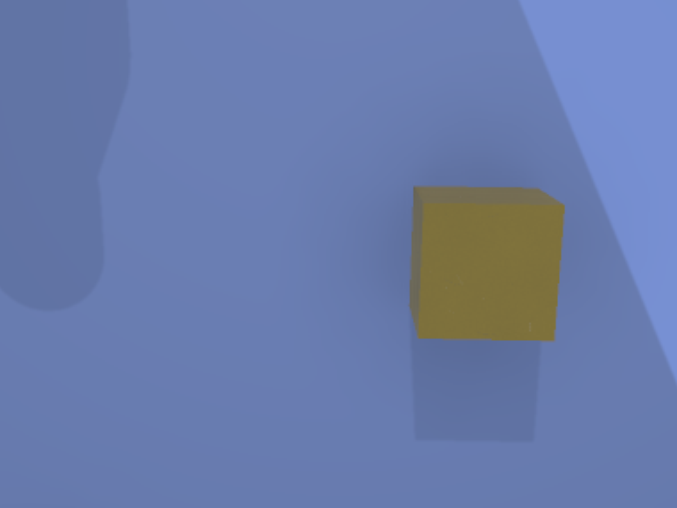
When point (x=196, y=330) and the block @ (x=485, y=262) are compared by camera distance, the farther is point (x=196, y=330).
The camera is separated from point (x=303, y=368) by 0.277 metres.
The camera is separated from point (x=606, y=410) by 0.279 metres.
